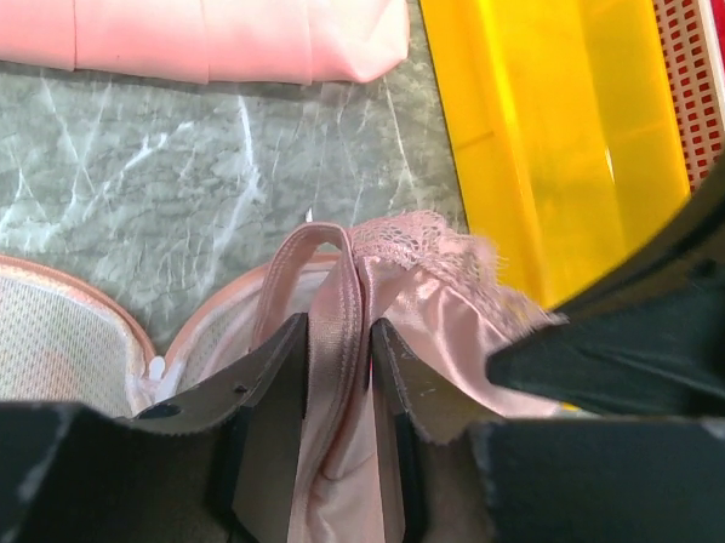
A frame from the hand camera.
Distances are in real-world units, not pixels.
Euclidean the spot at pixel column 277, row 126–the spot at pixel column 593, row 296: 19.0 cm
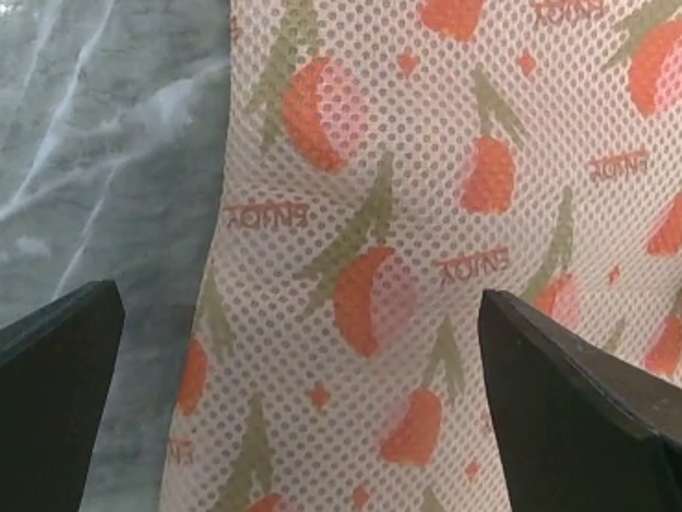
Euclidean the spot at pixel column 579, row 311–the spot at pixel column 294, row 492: 10.2 cm
